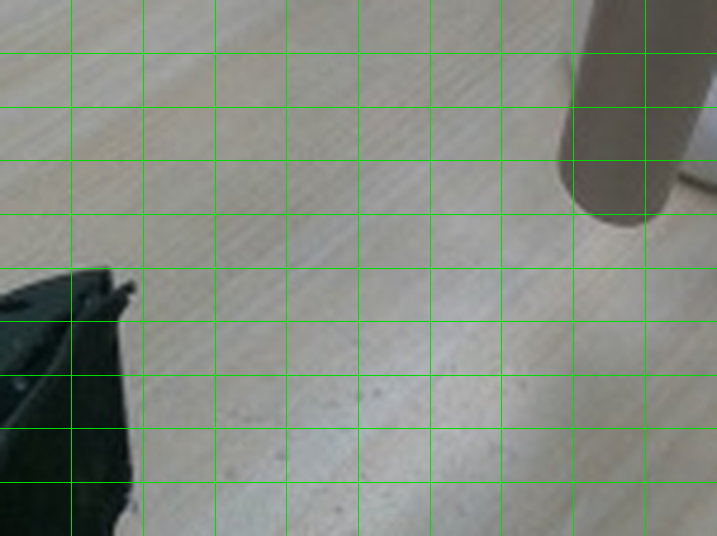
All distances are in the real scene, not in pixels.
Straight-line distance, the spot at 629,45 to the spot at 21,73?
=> About 12.4 cm.
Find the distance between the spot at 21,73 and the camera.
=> About 20.2 cm.
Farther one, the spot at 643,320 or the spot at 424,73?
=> The spot at 424,73.
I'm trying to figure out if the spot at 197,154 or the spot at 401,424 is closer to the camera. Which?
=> The spot at 401,424.
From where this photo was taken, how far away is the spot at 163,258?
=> About 17.6 cm.
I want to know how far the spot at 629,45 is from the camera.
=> About 12.8 cm.
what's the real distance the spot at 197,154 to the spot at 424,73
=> About 4.8 cm.
